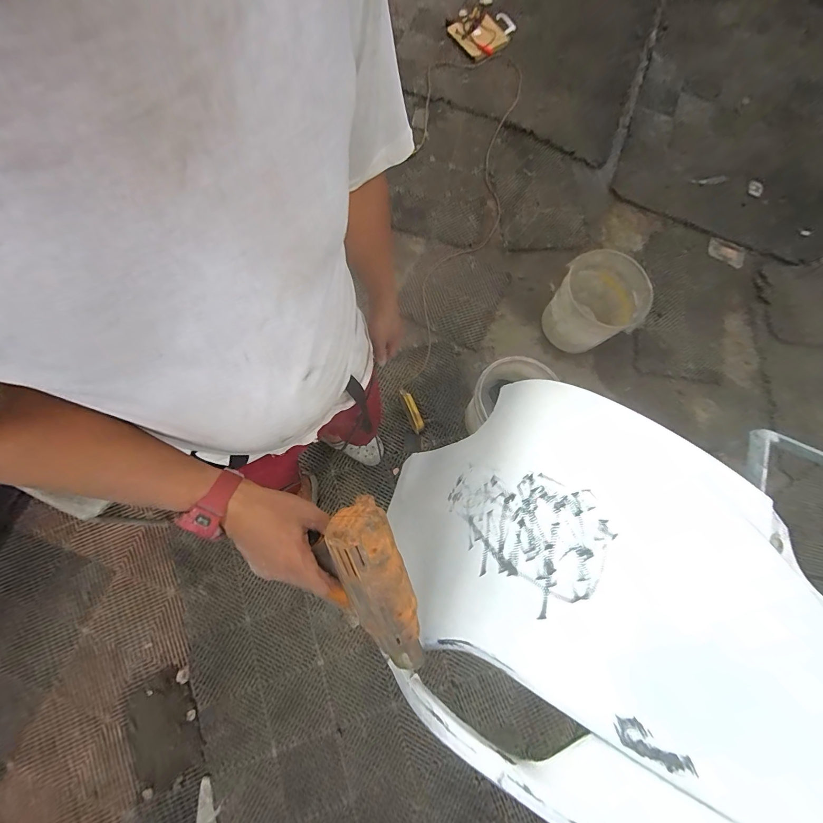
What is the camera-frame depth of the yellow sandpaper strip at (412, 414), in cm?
147.2
